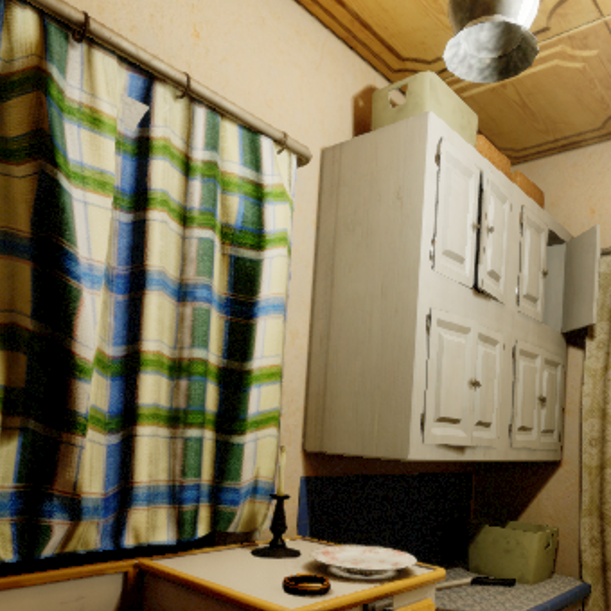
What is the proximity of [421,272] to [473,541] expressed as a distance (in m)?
1.41

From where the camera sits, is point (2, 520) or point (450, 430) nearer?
point (2, 520)

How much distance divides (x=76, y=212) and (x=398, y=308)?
0.95m

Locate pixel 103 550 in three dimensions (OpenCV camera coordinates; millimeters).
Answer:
(-548, 674, 1536)

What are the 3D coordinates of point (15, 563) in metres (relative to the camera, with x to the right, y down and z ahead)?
(-0.70, 0.63, 1.39)

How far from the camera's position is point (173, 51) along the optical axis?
73.5 inches

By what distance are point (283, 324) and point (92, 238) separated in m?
0.63

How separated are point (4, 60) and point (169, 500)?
3.65 ft

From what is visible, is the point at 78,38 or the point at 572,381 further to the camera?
the point at 572,381

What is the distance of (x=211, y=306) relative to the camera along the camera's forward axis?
1.75 metres

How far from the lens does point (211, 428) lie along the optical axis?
1722mm

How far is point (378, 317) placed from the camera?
6.31ft

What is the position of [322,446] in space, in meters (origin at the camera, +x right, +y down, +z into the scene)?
(0.06, 0.50, 1.98)

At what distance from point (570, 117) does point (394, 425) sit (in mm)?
1800

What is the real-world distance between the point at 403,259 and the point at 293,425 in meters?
0.69

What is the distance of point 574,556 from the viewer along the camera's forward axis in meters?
2.46

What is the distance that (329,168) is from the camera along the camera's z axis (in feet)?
7.33

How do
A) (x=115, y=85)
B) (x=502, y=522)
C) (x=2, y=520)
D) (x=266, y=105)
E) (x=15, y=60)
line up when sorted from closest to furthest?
1. (x=2, y=520)
2. (x=15, y=60)
3. (x=115, y=85)
4. (x=266, y=105)
5. (x=502, y=522)

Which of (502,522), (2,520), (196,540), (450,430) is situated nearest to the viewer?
(2,520)

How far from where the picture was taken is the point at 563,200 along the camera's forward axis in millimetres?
2942

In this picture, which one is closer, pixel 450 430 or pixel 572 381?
pixel 450 430

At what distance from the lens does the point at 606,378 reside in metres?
2.47

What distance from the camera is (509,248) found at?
231 centimetres
